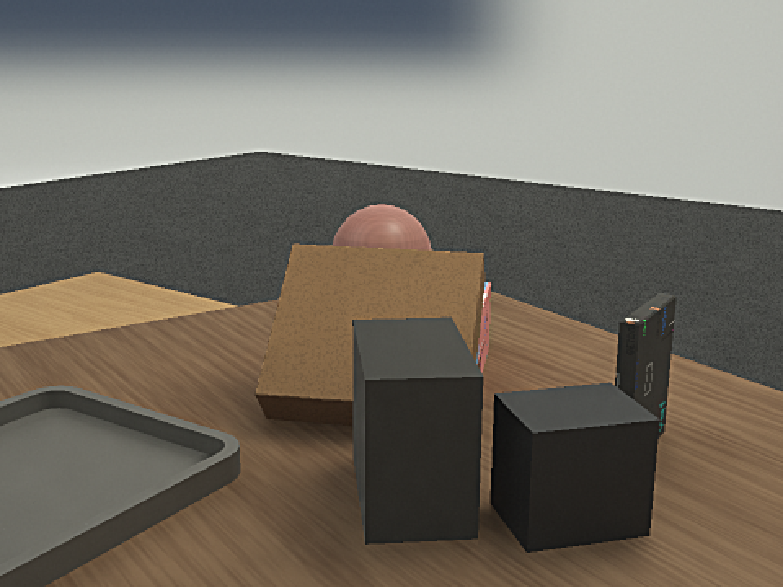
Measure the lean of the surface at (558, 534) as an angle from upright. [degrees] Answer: About 0°.
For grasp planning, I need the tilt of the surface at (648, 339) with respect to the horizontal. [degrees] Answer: About 90°.
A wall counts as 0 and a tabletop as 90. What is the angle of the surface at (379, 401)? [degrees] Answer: About 0°.
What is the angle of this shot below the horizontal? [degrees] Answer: About 16°.
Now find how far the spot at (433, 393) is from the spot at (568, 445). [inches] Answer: About 2 inches.
